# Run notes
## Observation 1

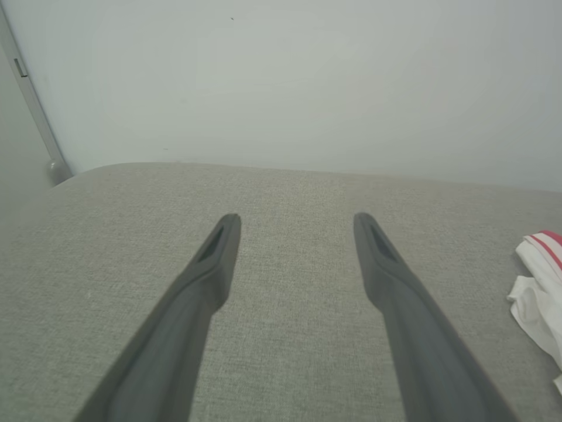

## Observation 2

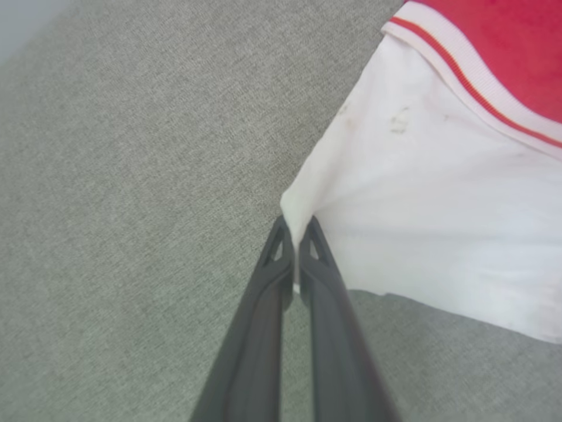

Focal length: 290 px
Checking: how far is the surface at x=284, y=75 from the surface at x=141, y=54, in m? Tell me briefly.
About 0.090 m.

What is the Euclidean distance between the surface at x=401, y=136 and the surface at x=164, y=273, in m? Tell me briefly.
Straight line: 0.132 m.

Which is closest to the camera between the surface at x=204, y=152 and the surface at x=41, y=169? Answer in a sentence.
The surface at x=204, y=152 is in front.

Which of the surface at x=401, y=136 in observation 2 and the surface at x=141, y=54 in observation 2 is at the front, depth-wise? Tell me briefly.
Going with the surface at x=401, y=136 in observation 2.

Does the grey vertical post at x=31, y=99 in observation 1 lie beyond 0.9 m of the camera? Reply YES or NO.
NO

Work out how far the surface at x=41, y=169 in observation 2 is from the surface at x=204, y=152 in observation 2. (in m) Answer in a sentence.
It's about 0.106 m.

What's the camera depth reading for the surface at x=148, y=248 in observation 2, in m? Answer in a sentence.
I'd estimate 0.151 m.

